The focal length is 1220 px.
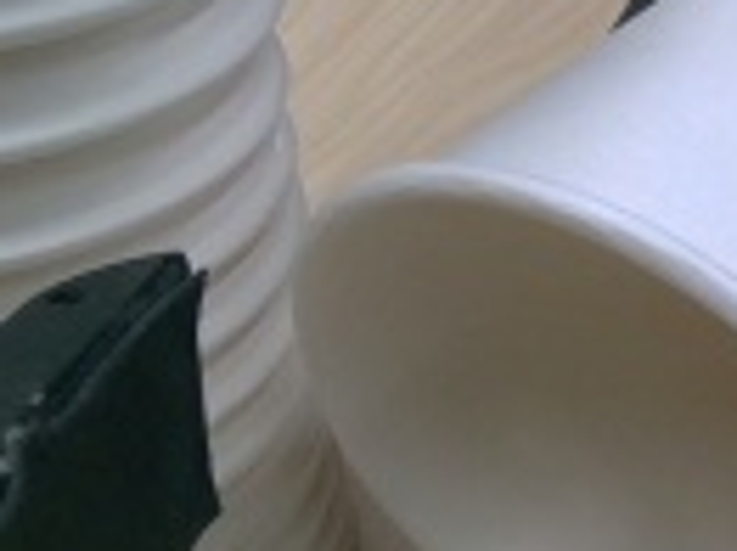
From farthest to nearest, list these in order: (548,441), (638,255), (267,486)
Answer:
(267,486) → (548,441) → (638,255)

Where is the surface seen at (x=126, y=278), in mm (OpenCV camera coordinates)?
(-17, 0, 94)

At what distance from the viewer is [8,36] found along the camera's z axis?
12.9 cm

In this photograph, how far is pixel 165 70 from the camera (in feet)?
0.477

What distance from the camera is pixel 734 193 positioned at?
0.344ft

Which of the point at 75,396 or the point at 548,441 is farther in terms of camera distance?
the point at 548,441

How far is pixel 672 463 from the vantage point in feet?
0.529

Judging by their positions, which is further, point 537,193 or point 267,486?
point 267,486

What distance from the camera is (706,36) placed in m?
0.128

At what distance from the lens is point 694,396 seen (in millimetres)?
163

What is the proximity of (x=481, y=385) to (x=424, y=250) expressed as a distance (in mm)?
29

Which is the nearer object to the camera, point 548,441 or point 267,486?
point 548,441

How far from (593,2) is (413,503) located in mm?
309

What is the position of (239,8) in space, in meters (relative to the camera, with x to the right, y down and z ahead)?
(-0.016, -0.034, 0.157)

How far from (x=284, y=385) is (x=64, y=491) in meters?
0.116

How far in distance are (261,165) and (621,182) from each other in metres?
0.077

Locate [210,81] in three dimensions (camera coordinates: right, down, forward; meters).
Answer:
(-0.018, -0.024, 0.151)

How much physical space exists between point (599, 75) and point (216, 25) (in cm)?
5.1

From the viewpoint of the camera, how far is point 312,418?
0.204m

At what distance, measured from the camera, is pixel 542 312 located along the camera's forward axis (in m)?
0.156

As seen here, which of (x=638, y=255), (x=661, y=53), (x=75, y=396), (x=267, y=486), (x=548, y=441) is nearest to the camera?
(x=75, y=396)

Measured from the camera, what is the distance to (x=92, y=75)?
13.9cm
